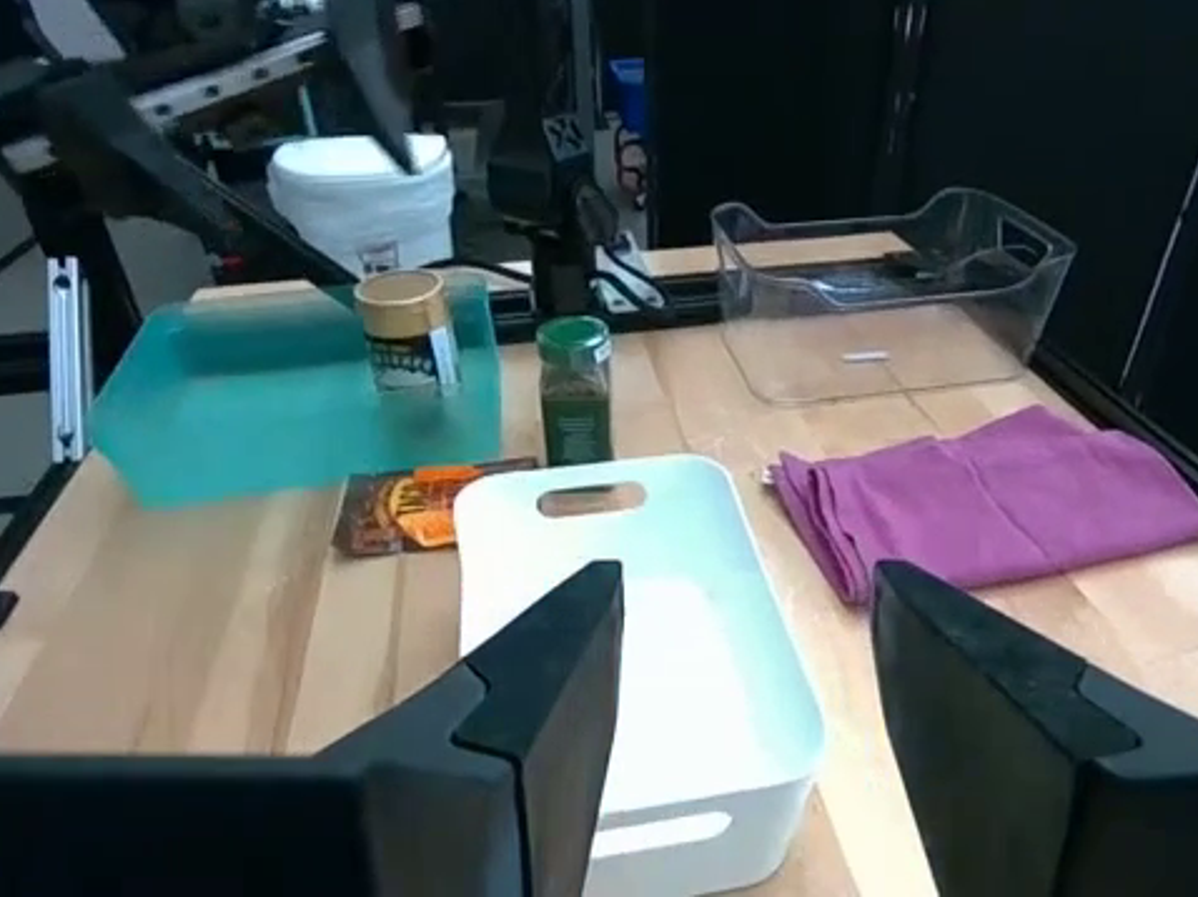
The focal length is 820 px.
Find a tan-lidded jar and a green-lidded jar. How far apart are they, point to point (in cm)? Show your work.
Tan-lidded jar: at (402, 334), depth ≈ 52.1 cm
Green-lidded jar: at (577, 382), depth ≈ 48.6 cm
Difference in the image plane ≈ 12.1 cm
Depth difference = 52.1 − 48.6 = 3.5 cm
Distance = √(difference in the image plane² + depth difference²) = √(12.1² + 3.5²) = 12.6 cm
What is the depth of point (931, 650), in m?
0.08
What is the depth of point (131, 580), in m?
0.47
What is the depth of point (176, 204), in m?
0.30
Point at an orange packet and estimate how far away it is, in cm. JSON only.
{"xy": [402, 507], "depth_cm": 50.7}
